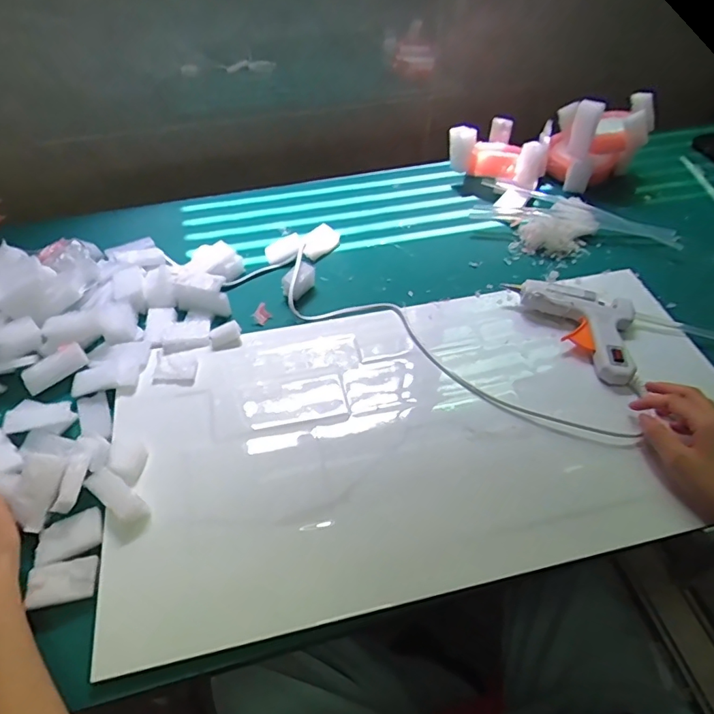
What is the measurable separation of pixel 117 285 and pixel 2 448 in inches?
7.98

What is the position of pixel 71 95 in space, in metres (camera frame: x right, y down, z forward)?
(-0.407, -0.372, 0.714)

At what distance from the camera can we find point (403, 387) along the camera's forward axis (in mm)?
497

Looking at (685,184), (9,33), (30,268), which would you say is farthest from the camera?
(685,184)

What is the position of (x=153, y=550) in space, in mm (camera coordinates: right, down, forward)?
(-162, 154, 400)

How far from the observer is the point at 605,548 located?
0.402 metres

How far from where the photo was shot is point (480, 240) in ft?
2.185

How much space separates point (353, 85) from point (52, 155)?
0.475 metres

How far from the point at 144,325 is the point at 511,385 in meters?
0.399

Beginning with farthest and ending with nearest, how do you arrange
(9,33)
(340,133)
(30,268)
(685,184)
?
1. (340,133)
2. (685,184)
3. (9,33)
4. (30,268)

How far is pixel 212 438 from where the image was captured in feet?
1.530

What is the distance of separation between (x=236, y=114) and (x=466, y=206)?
1.323 ft

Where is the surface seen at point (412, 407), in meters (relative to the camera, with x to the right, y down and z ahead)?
(0.053, 0.048, 0.478)

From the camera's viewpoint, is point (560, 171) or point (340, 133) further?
point (340, 133)

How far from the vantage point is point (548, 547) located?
15.89 inches

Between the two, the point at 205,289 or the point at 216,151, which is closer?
the point at 205,289

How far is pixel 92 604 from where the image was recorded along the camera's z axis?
37.7 cm

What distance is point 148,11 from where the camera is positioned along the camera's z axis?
0.651 m

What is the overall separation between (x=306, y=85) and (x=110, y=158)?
329mm

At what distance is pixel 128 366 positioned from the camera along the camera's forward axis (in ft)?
1.667

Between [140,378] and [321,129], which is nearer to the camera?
[140,378]

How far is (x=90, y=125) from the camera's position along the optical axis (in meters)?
0.750

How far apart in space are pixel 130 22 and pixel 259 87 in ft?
0.630
